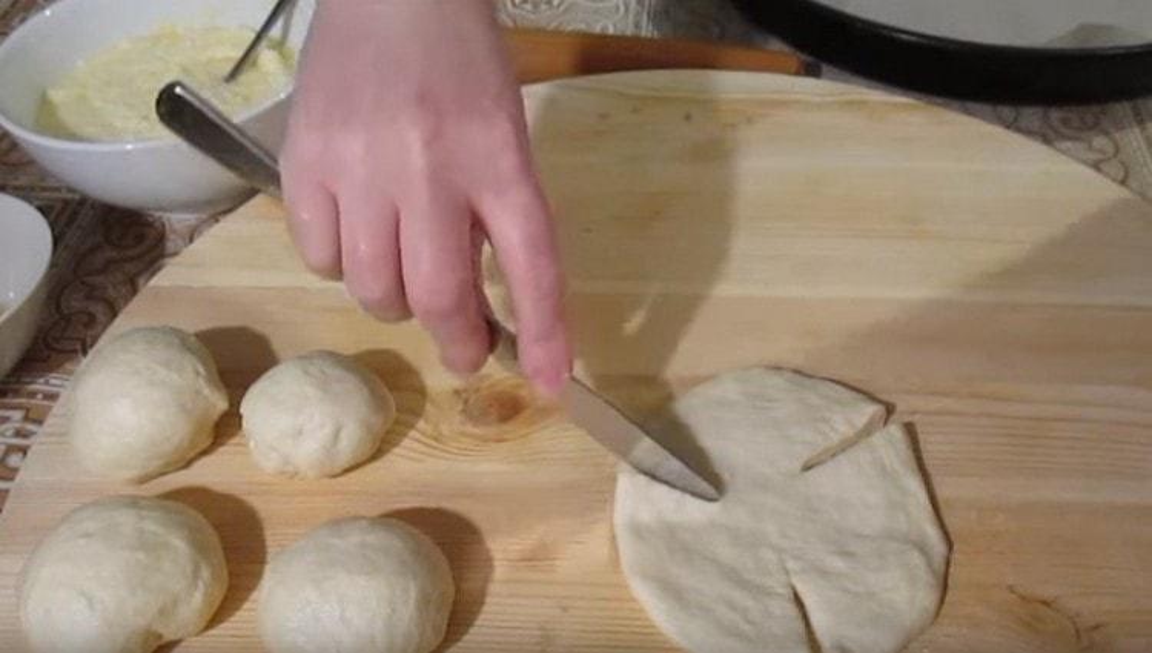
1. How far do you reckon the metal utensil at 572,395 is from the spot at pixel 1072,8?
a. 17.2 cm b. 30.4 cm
b. 30.4 cm
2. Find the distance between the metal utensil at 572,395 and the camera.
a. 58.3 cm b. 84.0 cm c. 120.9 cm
a. 58.3 cm
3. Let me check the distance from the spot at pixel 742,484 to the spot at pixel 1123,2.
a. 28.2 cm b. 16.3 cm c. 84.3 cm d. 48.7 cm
a. 28.2 cm
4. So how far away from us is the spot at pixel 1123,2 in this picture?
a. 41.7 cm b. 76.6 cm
b. 76.6 cm
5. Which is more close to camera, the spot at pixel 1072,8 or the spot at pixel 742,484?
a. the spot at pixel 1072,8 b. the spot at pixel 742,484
b. the spot at pixel 742,484
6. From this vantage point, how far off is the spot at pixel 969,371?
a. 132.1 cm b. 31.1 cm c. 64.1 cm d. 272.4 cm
c. 64.1 cm
